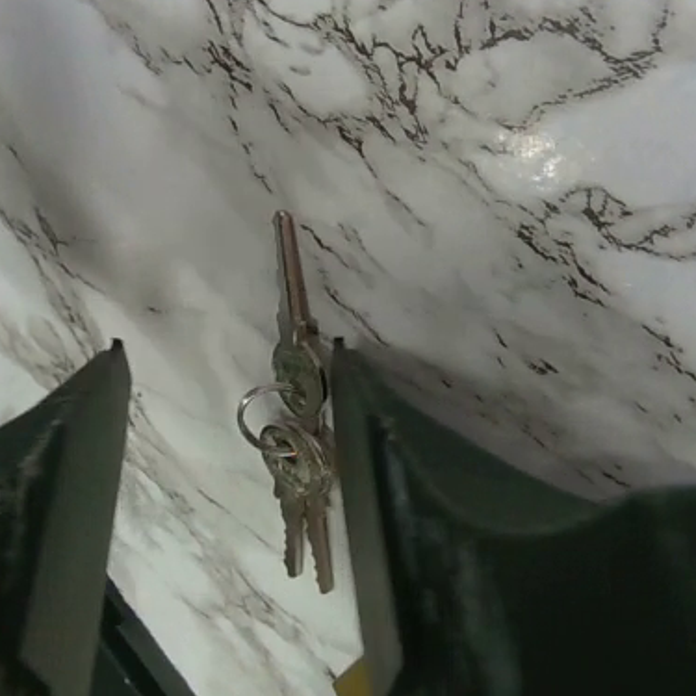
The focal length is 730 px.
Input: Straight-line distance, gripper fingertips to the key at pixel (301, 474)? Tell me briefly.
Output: Around 3.6 cm, I'd say.
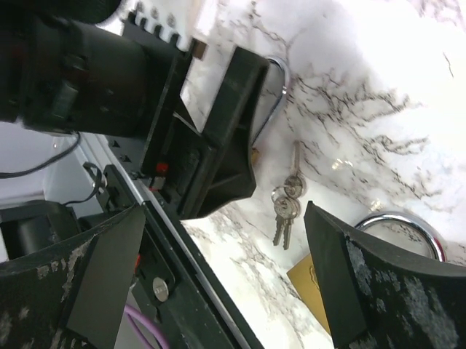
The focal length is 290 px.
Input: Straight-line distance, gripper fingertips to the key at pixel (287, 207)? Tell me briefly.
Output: Around 9.3 cm, I'd say.
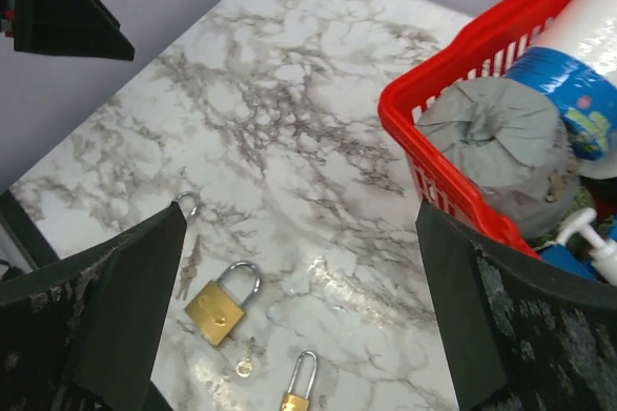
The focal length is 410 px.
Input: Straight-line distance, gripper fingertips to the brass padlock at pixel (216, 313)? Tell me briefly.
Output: Around 40.9 cm, I'd say.
